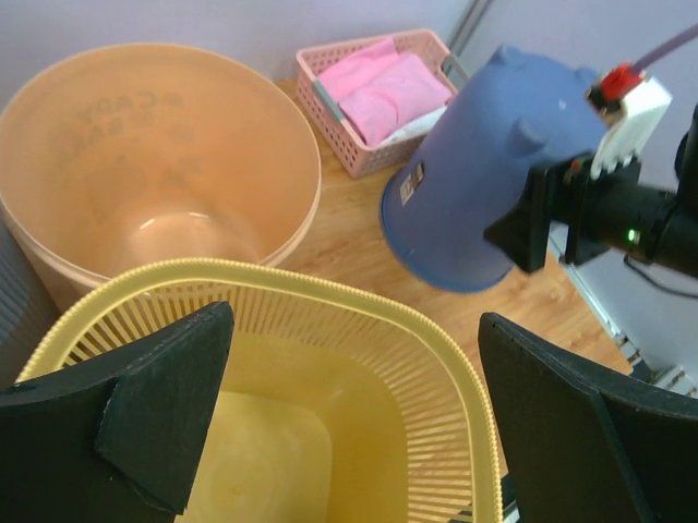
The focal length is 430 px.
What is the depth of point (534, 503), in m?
0.100
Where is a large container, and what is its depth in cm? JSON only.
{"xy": [345, 369], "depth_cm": 36.9}
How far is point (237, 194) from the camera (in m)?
0.551
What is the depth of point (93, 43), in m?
0.530
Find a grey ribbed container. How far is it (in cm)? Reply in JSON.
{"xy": [29, 313], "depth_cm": 30.6}
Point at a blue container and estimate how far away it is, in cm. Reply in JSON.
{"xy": [521, 113], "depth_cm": 44.7}
